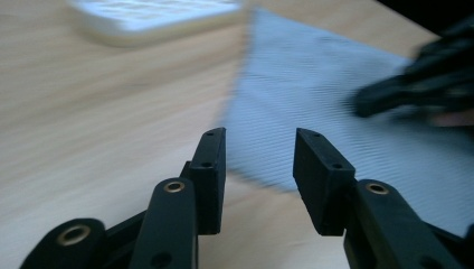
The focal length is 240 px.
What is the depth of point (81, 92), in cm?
16.6
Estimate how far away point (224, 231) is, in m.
0.14
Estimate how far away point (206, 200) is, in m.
0.07
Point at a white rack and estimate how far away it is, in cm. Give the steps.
Position in the image: (151, 17)
Edges: (76, 23), (233, 23)
Size in the image = 233 - 76 = 157 px
Physical size ≈ 14.6 cm
Distance = focal length * physical size / size in the image = 240 * 14.6 / 157 = 22.3 cm
